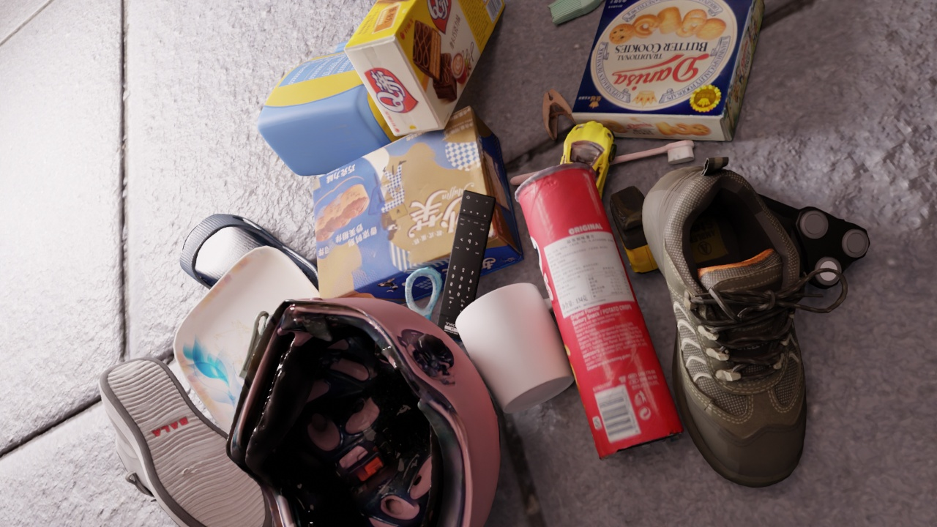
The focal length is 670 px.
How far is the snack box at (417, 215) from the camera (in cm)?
69.9
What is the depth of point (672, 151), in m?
0.639
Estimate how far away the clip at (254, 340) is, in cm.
71.5
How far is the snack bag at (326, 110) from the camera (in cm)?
80.2
